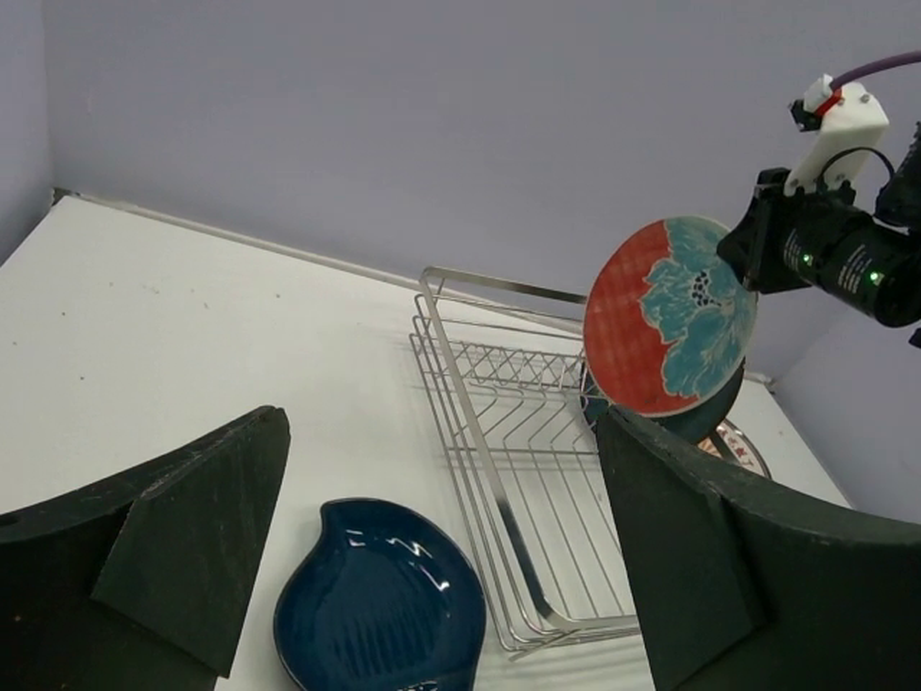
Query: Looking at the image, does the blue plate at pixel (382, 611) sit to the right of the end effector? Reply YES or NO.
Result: NO.
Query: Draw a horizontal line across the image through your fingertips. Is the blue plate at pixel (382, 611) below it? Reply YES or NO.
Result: YES.
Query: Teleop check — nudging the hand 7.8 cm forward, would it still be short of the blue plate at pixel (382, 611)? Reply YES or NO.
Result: NO.
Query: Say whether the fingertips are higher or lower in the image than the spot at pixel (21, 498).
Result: Higher.
